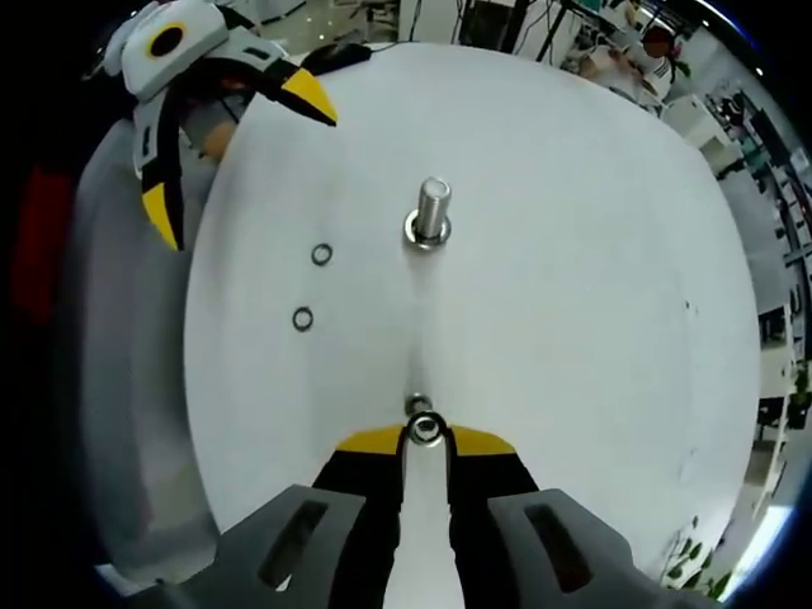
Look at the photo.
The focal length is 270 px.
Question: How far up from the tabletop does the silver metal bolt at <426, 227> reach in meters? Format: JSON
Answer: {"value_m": 0.067}

